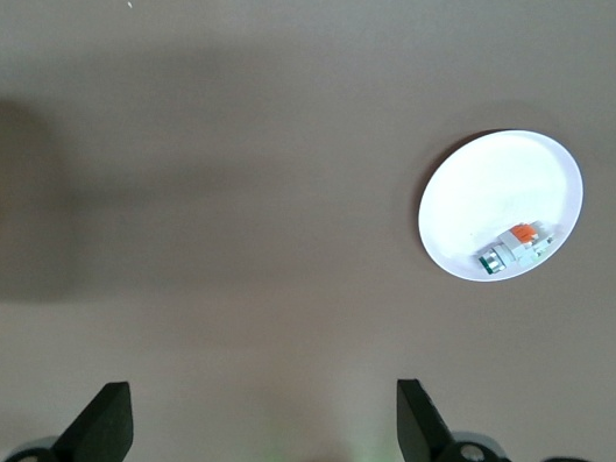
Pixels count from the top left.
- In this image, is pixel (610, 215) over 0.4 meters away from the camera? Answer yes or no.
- Yes.
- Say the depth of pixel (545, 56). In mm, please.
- 465 millimeters.
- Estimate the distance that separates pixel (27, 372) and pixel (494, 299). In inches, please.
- 25.2 inches.
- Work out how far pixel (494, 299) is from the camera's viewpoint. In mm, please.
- 591 millimeters.
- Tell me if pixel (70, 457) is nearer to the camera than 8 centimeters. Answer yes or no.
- No.
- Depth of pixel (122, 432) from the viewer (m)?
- 0.141 meters.
